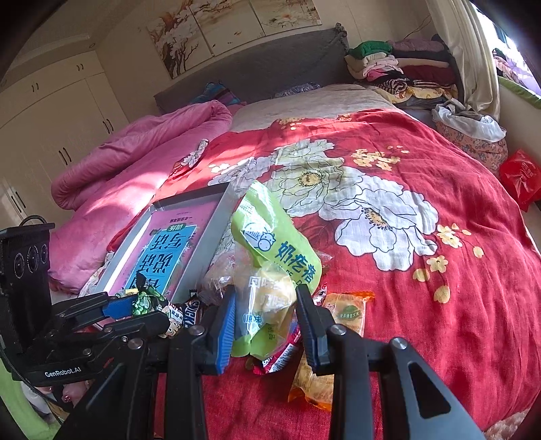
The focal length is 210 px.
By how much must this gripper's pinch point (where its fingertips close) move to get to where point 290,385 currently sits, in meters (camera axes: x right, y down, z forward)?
(0.017, 0.081, 0.004)

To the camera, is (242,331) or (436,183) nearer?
(242,331)

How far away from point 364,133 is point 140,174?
0.658 meters

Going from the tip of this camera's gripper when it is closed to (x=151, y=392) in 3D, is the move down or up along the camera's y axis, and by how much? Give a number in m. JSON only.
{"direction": "down", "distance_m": 0.020}

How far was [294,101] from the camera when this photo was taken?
106.8 centimetres

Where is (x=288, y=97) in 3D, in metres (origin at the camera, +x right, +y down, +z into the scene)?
(0.156, -1.046, 1.299)

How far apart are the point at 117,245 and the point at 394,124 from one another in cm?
77.0

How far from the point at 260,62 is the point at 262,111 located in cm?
94.8

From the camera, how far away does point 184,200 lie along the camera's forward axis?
404 mm

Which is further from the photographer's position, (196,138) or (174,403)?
(196,138)

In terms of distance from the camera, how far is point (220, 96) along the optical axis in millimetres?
1643

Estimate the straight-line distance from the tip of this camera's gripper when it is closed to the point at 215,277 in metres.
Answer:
0.088

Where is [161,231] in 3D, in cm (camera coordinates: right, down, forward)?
(-21.4, -1.2, 37.8)

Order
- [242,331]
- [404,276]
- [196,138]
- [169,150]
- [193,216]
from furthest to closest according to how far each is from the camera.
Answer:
1. [196,138]
2. [169,150]
3. [193,216]
4. [404,276]
5. [242,331]

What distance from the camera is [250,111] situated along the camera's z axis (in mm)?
1233

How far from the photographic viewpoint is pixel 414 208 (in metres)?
0.201

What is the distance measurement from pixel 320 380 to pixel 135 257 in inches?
15.05

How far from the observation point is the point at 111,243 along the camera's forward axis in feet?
1.383

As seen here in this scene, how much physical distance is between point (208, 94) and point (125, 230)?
1.859 metres

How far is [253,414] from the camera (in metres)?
0.123

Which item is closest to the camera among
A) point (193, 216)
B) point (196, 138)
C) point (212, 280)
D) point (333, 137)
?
point (212, 280)

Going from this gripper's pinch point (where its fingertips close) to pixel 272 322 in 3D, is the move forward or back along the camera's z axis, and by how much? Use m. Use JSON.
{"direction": "back", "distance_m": 0.024}

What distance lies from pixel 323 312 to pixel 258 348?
4.7 cm

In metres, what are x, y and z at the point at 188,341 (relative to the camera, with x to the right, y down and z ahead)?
(-0.031, 0.041, 0.070)

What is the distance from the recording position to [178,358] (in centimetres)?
6.0

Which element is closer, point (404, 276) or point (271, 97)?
point (404, 276)

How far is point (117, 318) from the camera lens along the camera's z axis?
0.146m
